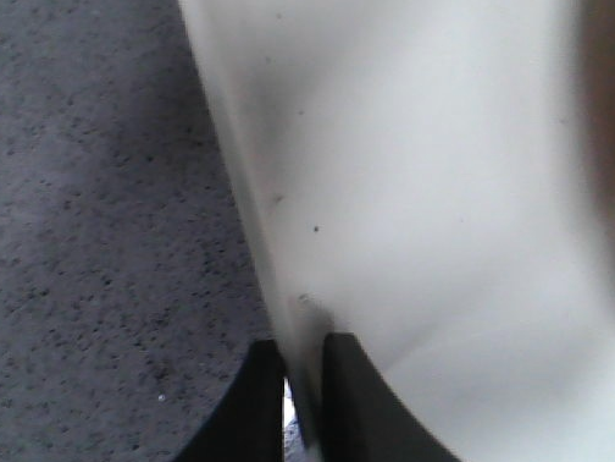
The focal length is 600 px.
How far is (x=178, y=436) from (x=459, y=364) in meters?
0.17

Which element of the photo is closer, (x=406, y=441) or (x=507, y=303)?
(x=406, y=441)

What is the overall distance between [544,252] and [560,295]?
0.035 ft

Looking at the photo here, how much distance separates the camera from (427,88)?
117mm

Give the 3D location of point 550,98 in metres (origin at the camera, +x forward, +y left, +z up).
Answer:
(0.120, -0.048, 0.026)

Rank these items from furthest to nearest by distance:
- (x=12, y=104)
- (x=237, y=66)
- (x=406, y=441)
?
(x=12, y=104) > (x=237, y=66) > (x=406, y=441)

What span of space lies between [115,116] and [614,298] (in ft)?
0.61

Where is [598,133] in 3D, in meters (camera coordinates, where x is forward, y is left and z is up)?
(0.124, -0.059, 0.020)

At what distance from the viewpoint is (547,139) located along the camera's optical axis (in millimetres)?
122

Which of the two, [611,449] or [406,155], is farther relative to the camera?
[611,449]

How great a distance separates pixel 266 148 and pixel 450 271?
1.80 inches

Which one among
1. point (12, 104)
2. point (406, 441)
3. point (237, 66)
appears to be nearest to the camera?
point (406, 441)

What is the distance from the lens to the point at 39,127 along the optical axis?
0.777 feet

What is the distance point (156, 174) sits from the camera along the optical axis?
0.776ft

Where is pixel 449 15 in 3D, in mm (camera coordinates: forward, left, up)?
(116, -27, 41)

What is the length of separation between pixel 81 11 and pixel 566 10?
186 mm

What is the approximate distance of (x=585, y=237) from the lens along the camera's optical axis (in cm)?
12.9

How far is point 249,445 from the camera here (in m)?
0.08

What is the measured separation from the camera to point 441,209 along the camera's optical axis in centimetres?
12.2

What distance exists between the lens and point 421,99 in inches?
4.60

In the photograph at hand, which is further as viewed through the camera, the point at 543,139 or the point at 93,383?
the point at 93,383

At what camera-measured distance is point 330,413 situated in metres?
0.10

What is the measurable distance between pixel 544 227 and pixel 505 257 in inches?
0.40
